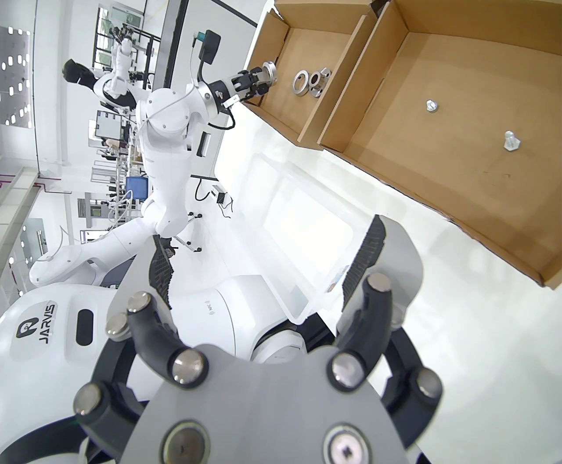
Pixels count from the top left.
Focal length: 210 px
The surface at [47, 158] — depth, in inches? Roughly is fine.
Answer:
184 in.
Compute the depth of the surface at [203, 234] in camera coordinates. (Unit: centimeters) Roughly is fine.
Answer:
321 cm.
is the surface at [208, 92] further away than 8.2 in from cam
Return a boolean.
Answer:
True
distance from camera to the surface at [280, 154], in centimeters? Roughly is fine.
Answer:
53 cm.
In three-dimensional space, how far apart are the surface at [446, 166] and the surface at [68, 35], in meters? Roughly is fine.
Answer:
6.51 m.
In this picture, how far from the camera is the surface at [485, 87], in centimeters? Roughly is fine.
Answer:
22 cm.
